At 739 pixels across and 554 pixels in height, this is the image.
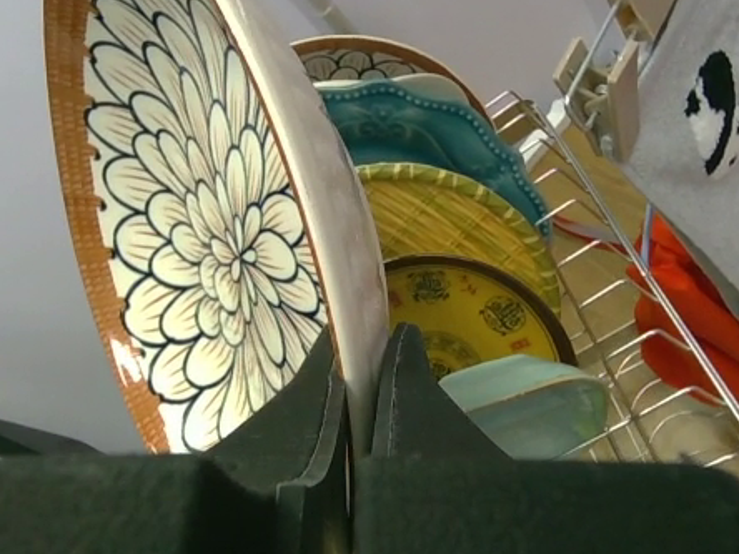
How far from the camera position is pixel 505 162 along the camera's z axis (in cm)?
33.4

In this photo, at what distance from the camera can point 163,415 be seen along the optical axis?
0.247 metres

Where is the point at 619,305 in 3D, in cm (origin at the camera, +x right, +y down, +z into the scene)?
(28.6, 3.2, 73.4)

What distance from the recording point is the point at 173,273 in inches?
9.71

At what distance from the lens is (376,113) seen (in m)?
0.332

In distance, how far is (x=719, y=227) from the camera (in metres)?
0.322

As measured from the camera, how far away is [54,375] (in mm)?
879

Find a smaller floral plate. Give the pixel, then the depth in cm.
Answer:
(360, 60), 35.9 cm

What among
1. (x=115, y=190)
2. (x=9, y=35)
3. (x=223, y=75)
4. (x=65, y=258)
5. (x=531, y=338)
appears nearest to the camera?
(x=223, y=75)

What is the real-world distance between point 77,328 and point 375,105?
0.671 metres

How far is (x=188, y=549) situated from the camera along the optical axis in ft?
0.114

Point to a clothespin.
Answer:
[611,67]

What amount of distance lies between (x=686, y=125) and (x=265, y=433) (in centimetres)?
27.5

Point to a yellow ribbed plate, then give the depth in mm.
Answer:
(451, 205), 336 mm

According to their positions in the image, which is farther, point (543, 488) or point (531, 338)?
point (531, 338)

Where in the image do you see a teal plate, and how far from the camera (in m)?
(418, 123), 0.333 m

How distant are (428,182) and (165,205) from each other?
13.7 centimetres

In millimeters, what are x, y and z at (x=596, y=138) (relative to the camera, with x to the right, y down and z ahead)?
(94, -57, 264)

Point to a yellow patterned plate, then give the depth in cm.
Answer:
[470,315], 35.6 cm

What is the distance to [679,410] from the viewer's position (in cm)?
63.1

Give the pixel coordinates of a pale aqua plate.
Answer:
(525,406)

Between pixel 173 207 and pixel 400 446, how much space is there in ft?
0.602
